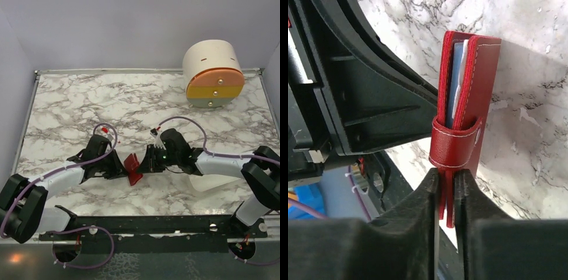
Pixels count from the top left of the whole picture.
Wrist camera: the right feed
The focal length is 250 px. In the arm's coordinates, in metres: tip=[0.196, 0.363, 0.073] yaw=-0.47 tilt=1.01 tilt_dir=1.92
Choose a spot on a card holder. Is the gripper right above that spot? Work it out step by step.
Card holder: at (475, 87)
Where the gripper would land: (513, 152)
Offset right in the image: about 0.020 m (measured in the arm's xy plane; from this camera angle, the point appears left of the landing spot)
Offset up in the image: about 0.049 m
Image right, in the arm's axes = (cos(yaw), sin(yaw)) = (cos(-0.47), sin(-0.47)) = (0.892, -0.453)
Image up, in the arm's axes = (-sin(yaw), cos(yaw)) = (0.453, 0.892)
Move = offset right * image right + offset up * image up = 0.020 * (0.892, -0.453) + 0.049 * (0.453, 0.892) = (0.040, 0.035) m
Goal = tip + move = (0.196, 0.363) + (0.040, 0.035) = (0.236, 0.398) m
Length of the move = sqrt(0.040^2 + 0.035^2) = 0.053 m
Lined up (within 0.02 m)? 0.053 >= 0.02, so no
